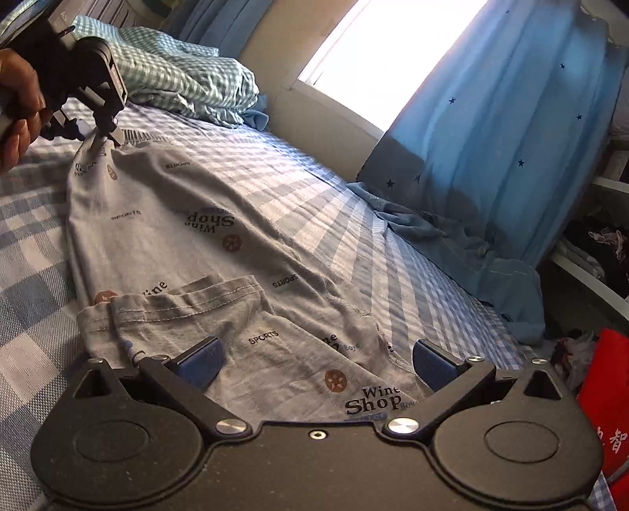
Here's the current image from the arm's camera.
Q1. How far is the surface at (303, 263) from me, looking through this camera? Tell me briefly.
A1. 29.3 cm.

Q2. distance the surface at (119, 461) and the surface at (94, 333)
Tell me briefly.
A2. Around 10.1 cm.

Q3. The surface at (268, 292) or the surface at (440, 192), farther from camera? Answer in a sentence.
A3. The more distant is the surface at (440, 192).

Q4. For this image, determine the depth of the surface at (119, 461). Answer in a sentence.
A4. It's about 3.7 cm away.

